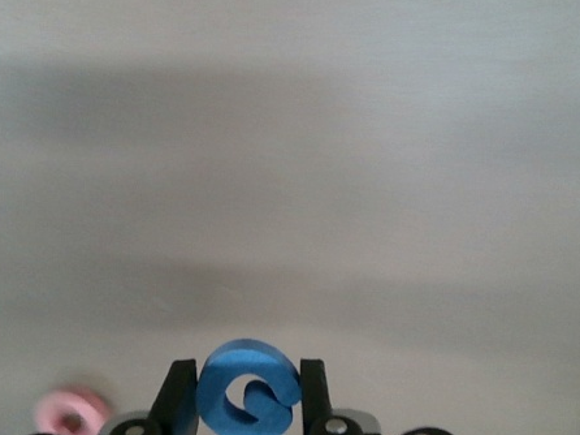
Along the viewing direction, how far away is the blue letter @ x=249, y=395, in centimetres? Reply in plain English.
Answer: The depth of the blue letter @ x=249, y=395 is 15.3cm.
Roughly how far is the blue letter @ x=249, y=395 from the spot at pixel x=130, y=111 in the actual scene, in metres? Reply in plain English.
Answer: The Euclidean distance from the blue letter @ x=249, y=395 to the spot at pixel x=130, y=111 measures 0.130m.
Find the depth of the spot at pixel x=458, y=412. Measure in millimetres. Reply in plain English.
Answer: The spot at pixel x=458, y=412 appears at a camera distance of 253mm.
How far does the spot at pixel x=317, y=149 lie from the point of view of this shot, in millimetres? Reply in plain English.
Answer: The depth of the spot at pixel x=317, y=149 is 218mm.
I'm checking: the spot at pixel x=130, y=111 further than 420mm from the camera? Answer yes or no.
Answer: no
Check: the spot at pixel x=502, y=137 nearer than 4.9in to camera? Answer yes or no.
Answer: no
